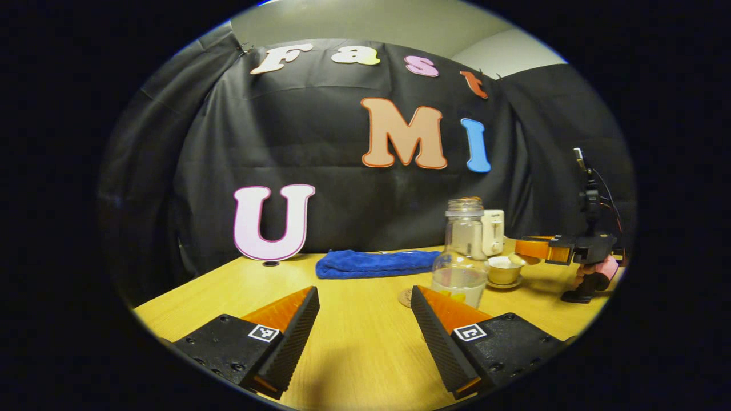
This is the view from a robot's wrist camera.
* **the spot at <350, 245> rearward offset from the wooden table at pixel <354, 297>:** 374 mm
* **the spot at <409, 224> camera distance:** 719 mm
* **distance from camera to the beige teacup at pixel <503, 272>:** 252 mm
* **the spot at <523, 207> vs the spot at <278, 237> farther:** The spot at <523, 207>
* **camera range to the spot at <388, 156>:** 650 mm
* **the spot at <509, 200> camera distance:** 807 mm
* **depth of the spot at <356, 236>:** 683 mm
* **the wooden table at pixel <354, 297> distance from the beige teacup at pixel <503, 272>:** 290 mm
